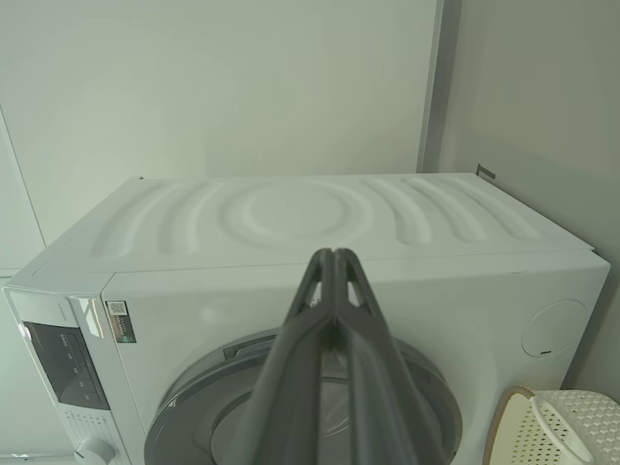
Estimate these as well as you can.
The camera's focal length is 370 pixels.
Work out how far pixel [213, 165] is from the camera's viewpoint. -> approx. 107.8 cm
Does pixel [52, 67] lie beyond 40 cm of the camera? Answer yes or no. -> yes
How far from pixel [434, 56] is pixel [497, 27]? -> approx. 28.3 cm
Check whether pixel [497, 27] lies at a greater depth than pixel [143, 279]. Answer yes or no. -> yes
how far is pixel [143, 279] from pixel [213, 165] in real life -> approx. 67.1 cm
Please tell me the depth of pixel [124, 310] as seen from the camera. -> approx. 44.1 cm
Need depth of pixel [1, 229] from the camera. -> approx. 107.8 cm
What's the range from the camera to pixel [434, 56]? -> approx. 104.3 cm
